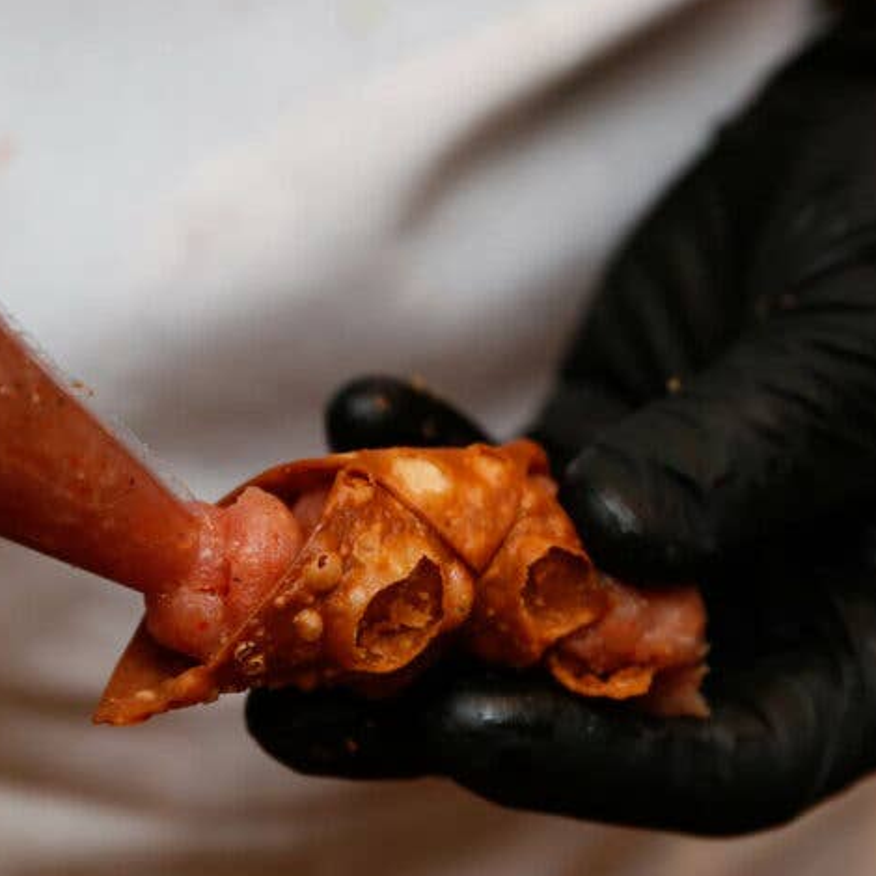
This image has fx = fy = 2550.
**Question:** How far from the camera would you say the cannoli shell at (399,584) is?
**Answer:** Around 45.1 cm.

**Question:** How far from the camera would you say point (506,634) is?
**Answer:** Around 46.5 cm.

**Question:** How far from the camera would you say point (284,873) is?
**Answer:** Around 57.2 cm.

**Question:** How far from the camera would you say point (524,530) is?
**Answer:** Around 46.2 cm.

